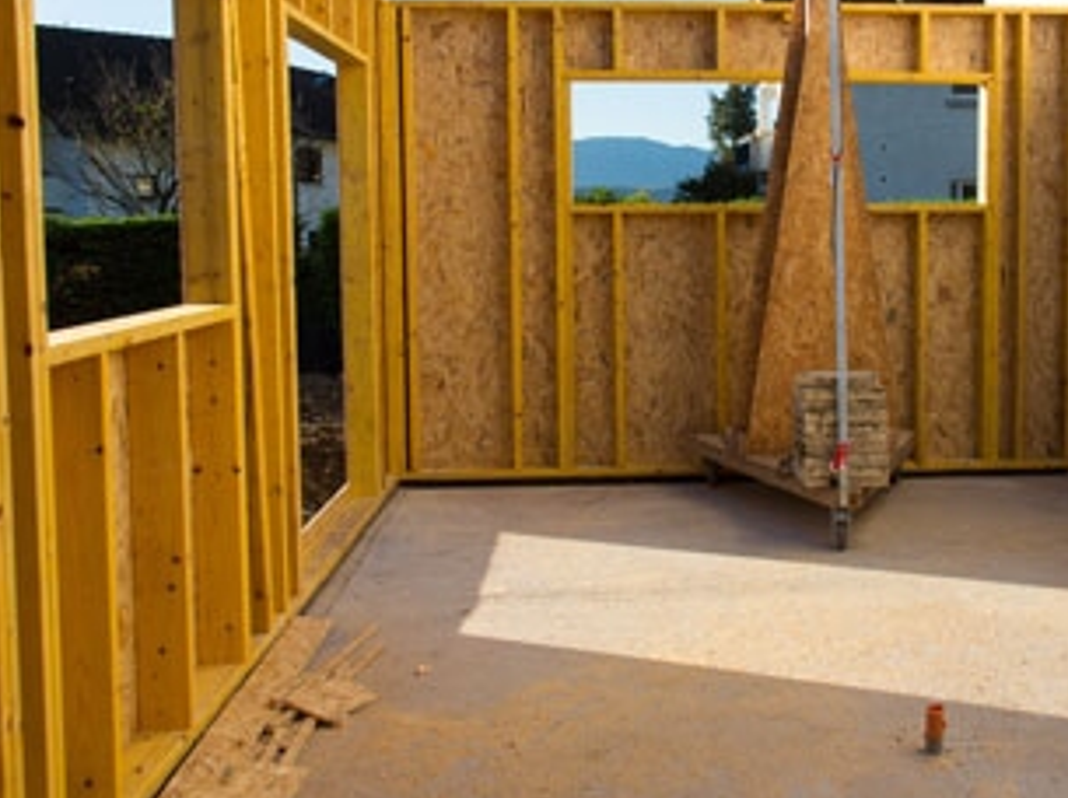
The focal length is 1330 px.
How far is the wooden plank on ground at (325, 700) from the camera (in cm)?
490.6
